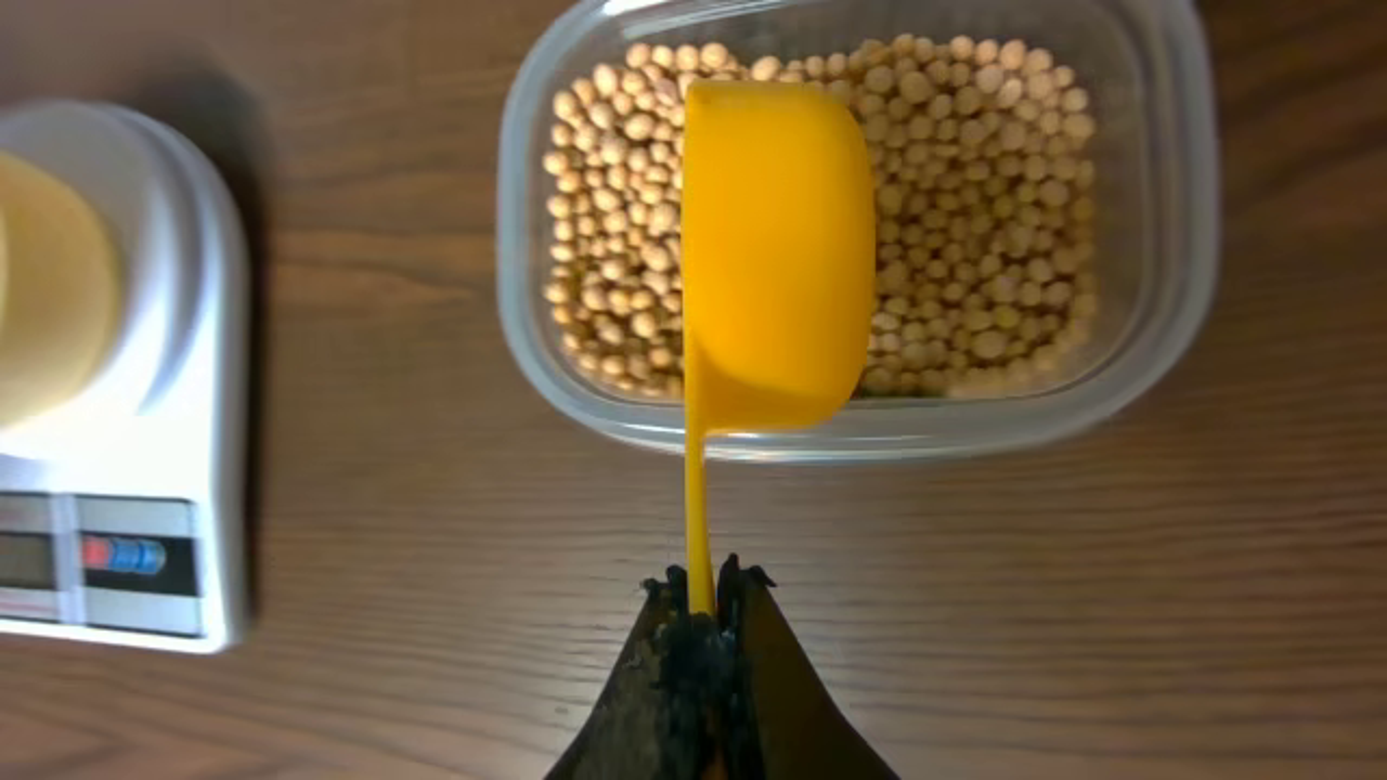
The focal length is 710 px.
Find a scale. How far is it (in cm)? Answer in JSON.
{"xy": [122, 466], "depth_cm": 27.4}
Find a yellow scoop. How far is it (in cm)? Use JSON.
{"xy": [787, 263], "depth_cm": 10.8}
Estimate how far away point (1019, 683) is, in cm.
20.8
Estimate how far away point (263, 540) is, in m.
0.283
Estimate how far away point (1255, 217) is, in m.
0.199
